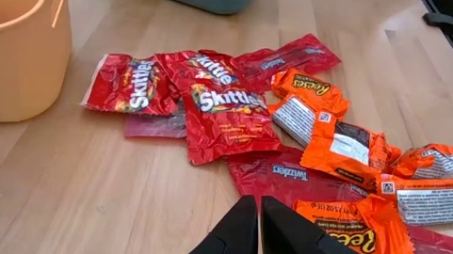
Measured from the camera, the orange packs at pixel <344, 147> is 21.7 cm away.
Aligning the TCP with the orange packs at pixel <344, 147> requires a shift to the right.
